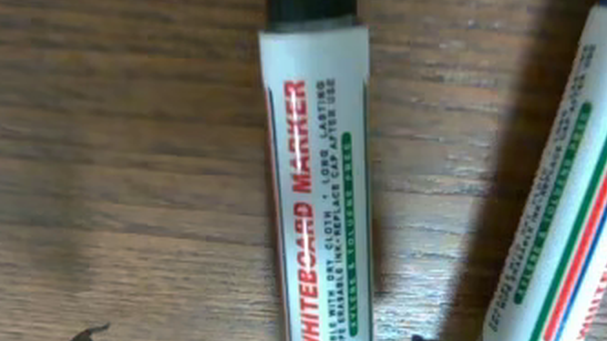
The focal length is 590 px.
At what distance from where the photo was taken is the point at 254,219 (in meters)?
0.106

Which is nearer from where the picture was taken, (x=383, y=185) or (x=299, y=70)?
(x=299, y=70)

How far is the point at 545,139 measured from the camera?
0.340 feet

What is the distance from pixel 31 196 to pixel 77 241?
0.038ft

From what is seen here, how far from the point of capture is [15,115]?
0.322 feet

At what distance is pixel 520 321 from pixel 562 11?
50 mm

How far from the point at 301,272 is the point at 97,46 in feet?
0.163

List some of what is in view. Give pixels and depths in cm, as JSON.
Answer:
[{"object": "black-capped marker", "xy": [314, 192], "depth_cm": 8.8}, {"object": "blue-capped marker", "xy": [602, 192], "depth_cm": 9.0}]

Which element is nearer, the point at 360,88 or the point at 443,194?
the point at 360,88

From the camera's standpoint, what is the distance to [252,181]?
10.4 cm

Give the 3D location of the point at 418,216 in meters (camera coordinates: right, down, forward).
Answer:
(0.020, 0.008, 0.107)

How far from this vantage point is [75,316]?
0.110 meters

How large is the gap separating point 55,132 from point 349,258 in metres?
0.054

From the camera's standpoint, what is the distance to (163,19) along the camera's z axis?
94 millimetres

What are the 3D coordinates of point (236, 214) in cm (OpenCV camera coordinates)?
(-1.2, 0.8, 10.6)

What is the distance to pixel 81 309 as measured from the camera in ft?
0.360

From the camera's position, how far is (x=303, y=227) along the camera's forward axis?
91mm
